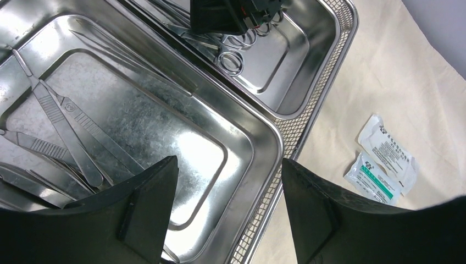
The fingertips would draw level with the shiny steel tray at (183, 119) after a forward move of 0.079 m.
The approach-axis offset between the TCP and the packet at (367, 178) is 0.080 m.
